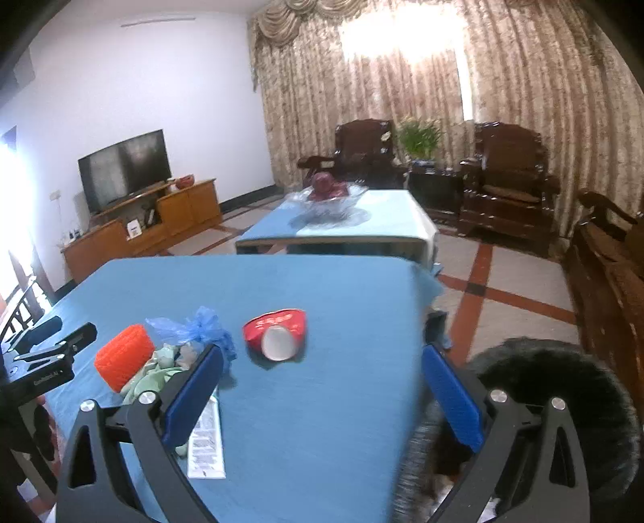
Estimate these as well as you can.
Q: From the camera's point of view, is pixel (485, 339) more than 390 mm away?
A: yep
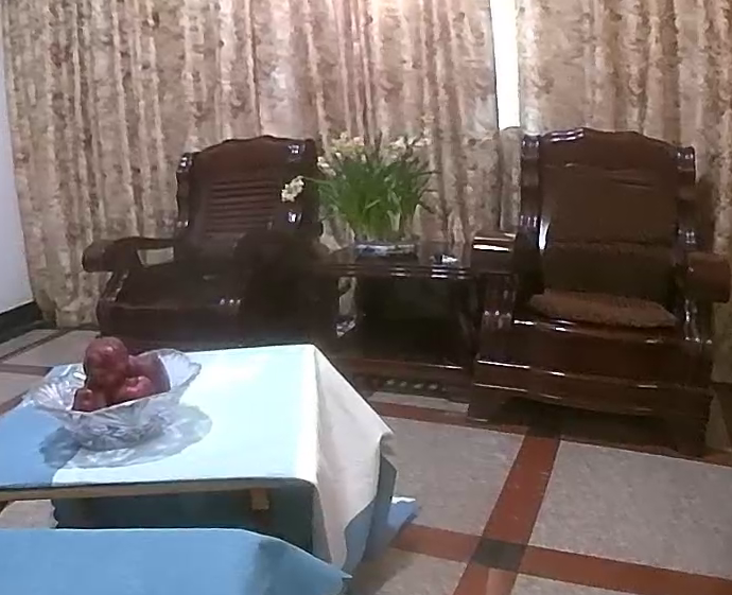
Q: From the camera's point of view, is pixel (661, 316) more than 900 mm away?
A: yep
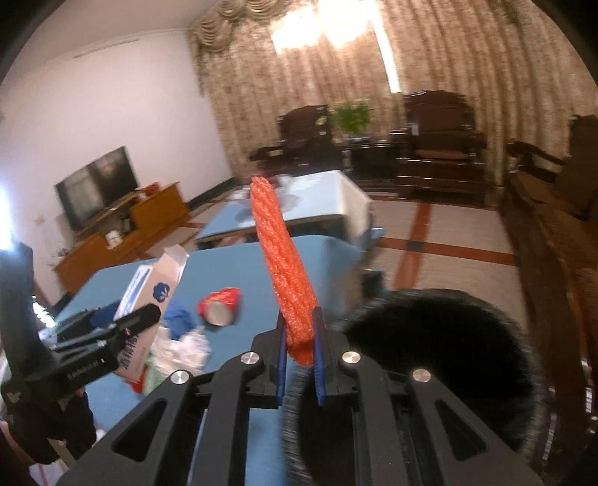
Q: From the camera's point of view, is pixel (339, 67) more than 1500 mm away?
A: yep
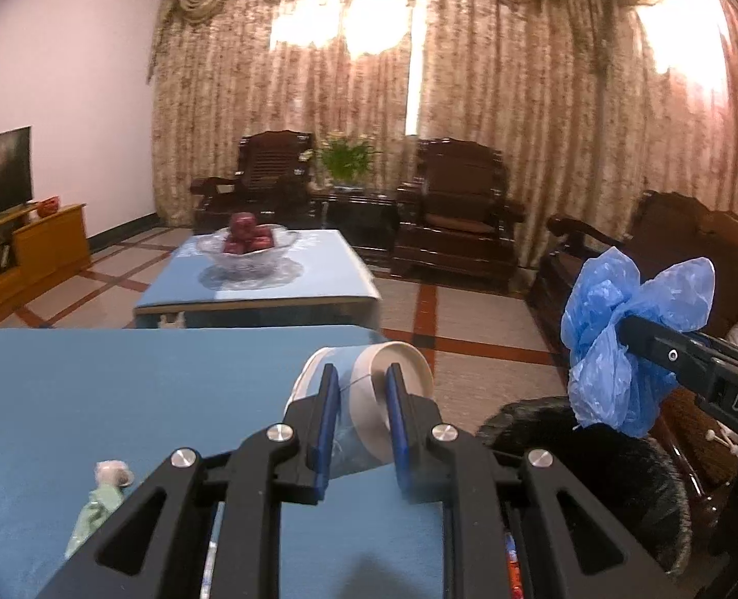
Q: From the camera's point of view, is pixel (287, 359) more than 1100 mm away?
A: nope
